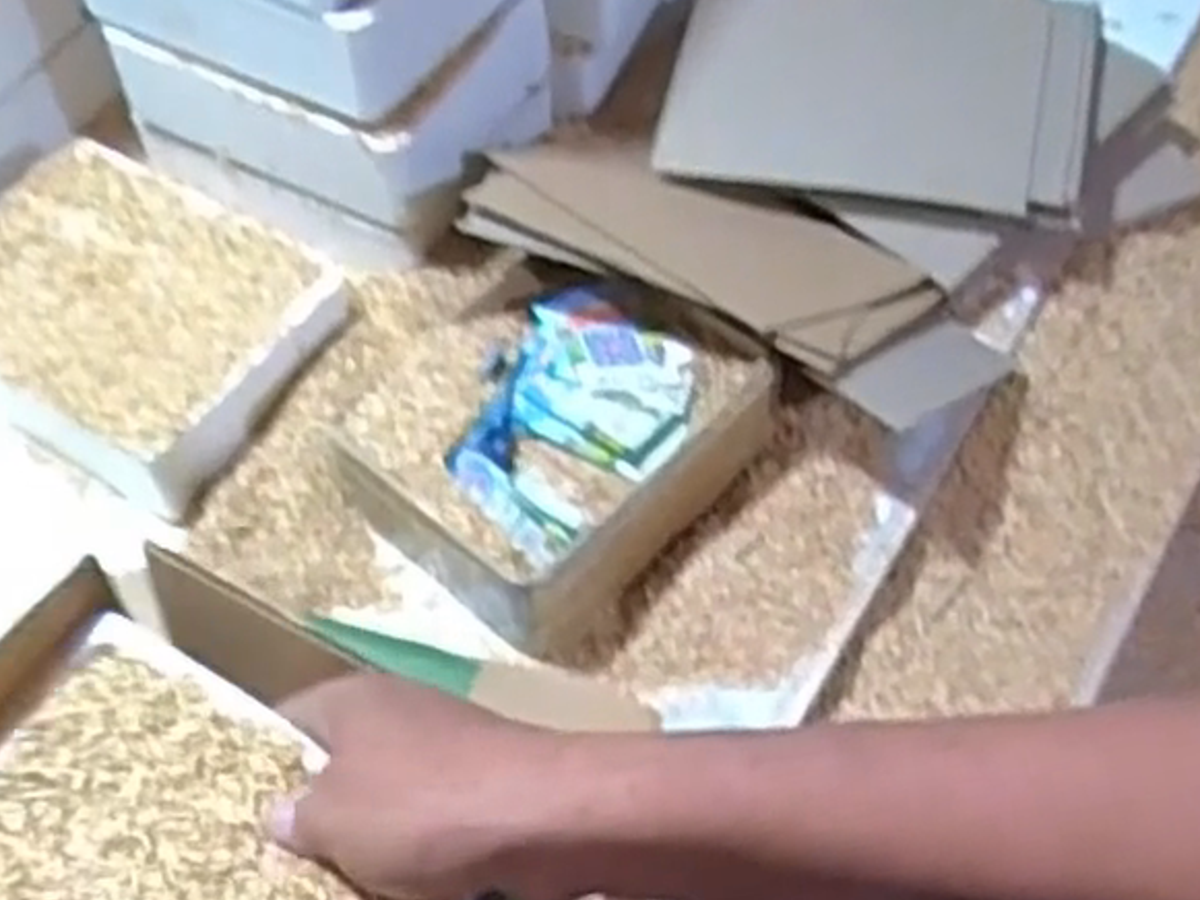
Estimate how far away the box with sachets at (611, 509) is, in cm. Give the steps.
Edge pixels: (715, 314), (457, 601)
Physical size ≈ 23.1 cm
Size in pixels = √((715 − 457)² + (601 − 314)²) = 386 px
Focal length ≈ 1450 px
Depth = focal length × physical size ÷ size in pixels = 1450 × 23.1 ÷ 386 = 86.8 cm
